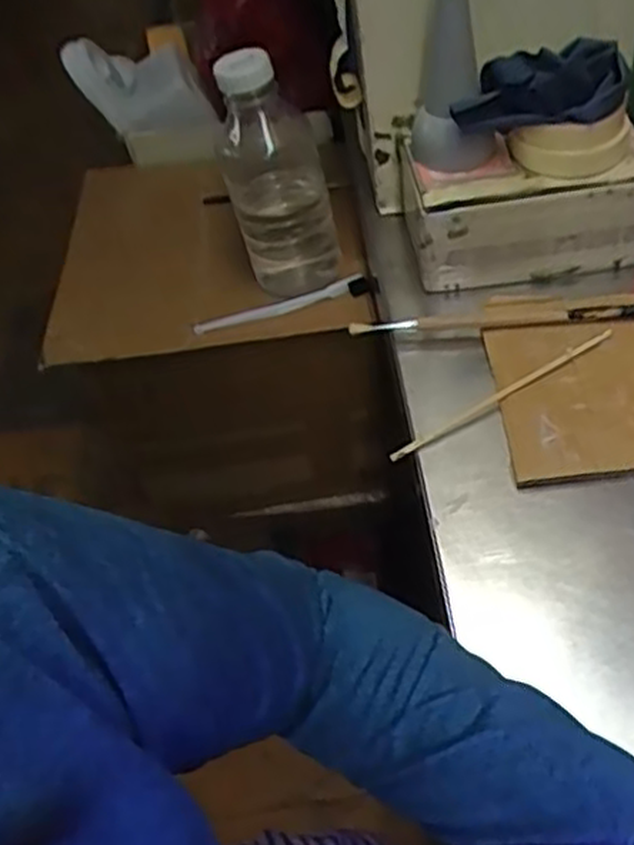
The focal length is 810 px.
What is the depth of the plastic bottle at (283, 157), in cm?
74.8
